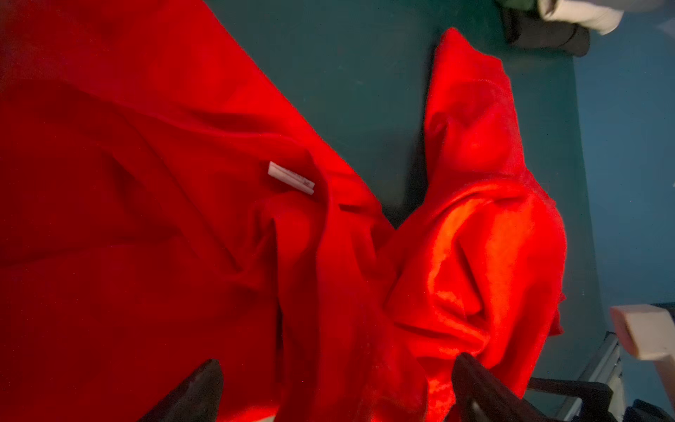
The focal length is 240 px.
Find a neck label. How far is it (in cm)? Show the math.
Pixel: (291, 178)
Endpoints: (268, 167), (313, 189)
Size in the image = √((313 − 268)² + (189 − 167)²) = 50 px
Physical size ≈ 2.8 cm
Depth = focal length × physical size ÷ size in the image = 240 × 2.8 ÷ 50 = 13.4 cm
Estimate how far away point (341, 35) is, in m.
0.160
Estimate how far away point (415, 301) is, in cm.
12.5
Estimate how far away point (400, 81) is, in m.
0.185
